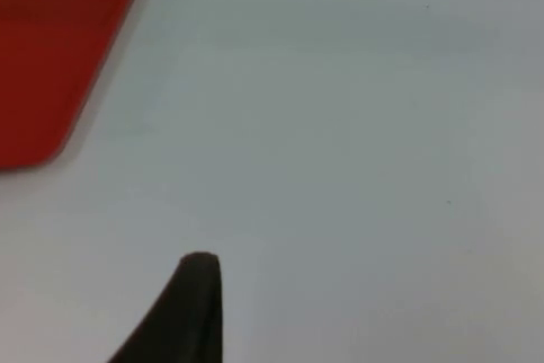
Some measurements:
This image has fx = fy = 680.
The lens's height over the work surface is 39 cm.
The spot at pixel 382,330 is 0 cm above the work surface.
